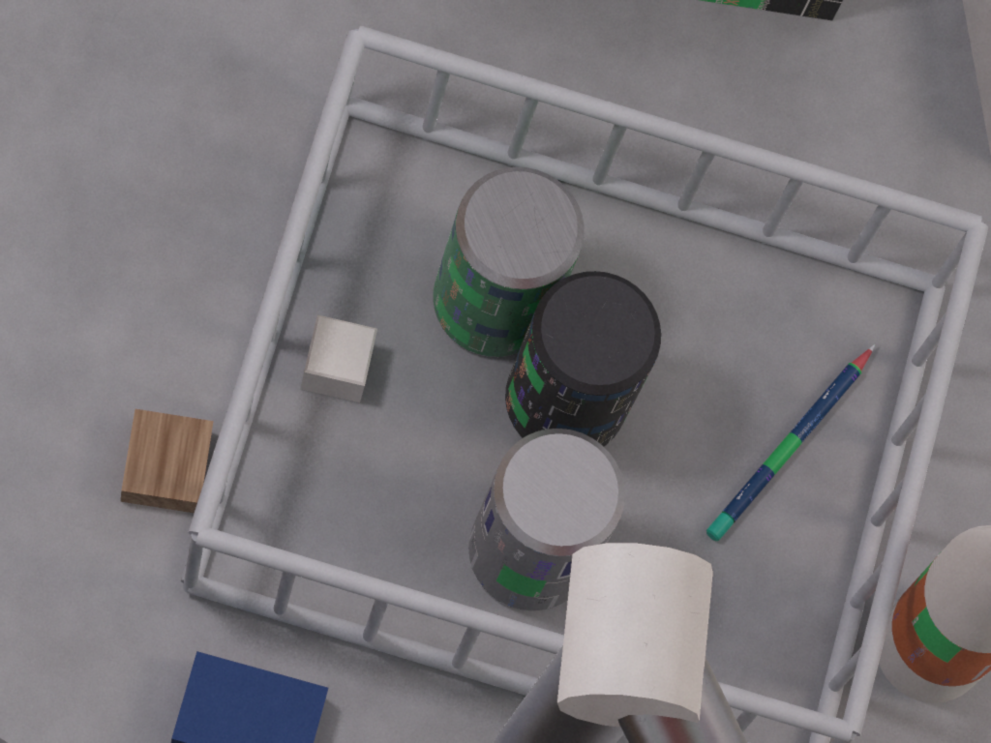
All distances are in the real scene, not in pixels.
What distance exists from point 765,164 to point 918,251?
0.494ft

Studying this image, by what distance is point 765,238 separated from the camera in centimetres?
203.5

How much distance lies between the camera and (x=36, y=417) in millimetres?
1967

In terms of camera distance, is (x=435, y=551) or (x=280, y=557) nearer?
(x=280, y=557)

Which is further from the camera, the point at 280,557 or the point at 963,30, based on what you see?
the point at 963,30

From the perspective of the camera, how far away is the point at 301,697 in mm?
1913

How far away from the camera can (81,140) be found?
6.615 feet

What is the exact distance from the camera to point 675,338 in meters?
2.022

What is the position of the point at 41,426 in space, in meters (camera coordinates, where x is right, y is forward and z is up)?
(-0.239, 1.966, -0.029)

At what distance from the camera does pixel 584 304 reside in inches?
74.48

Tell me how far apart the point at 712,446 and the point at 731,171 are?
0.158 m

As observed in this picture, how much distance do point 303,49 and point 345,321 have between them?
17.1 centimetres

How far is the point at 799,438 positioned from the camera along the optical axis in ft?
6.576

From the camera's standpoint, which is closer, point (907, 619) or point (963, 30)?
point (907, 619)

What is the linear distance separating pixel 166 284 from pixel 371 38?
0.587ft

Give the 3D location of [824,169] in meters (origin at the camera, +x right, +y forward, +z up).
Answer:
(0.171, 1.945, 0.105)

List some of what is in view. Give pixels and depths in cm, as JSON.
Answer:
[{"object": "can", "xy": [584, 357], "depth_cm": 188.3}]

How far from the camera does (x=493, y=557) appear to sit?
75.23 inches
